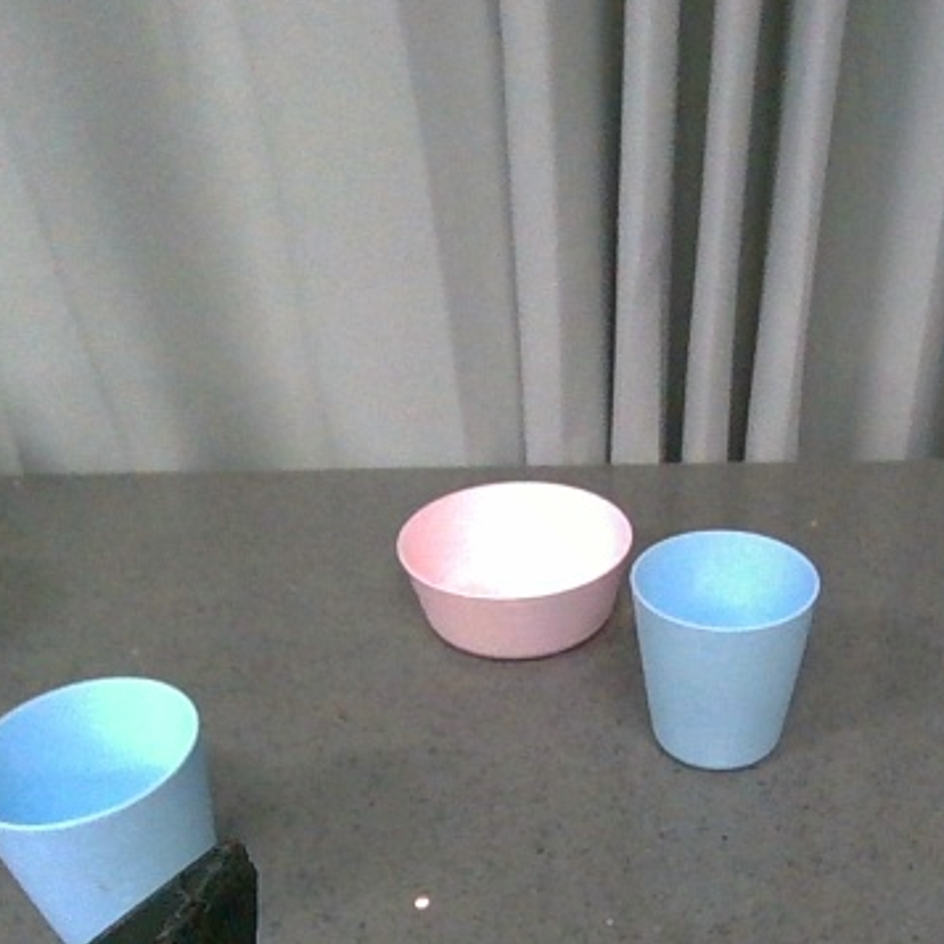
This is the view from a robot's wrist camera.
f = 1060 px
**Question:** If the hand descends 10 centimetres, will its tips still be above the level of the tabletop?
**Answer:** yes

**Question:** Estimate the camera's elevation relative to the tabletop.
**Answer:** It's 30.1 centimetres up.

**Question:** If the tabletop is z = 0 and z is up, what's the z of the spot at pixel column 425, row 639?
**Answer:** Its height is 0.0 centimetres.

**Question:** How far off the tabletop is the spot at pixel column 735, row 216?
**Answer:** Its height is 16.6 centimetres.

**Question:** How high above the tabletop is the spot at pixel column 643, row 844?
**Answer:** Its height is 0.0 centimetres.

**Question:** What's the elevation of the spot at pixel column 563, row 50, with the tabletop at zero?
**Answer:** Its height is 25.5 centimetres.

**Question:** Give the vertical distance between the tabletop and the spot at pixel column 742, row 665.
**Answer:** Its height is 6.3 centimetres.

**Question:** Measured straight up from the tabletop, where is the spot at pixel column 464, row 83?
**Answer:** Its height is 23.8 centimetres.

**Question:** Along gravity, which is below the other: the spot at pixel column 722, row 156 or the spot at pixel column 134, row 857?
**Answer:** It's the spot at pixel column 134, row 857.

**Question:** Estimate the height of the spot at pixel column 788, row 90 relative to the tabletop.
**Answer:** It's 23.4 centimetres up.

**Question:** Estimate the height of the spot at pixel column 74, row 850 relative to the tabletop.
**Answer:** Its height is 6.7 centimetres.

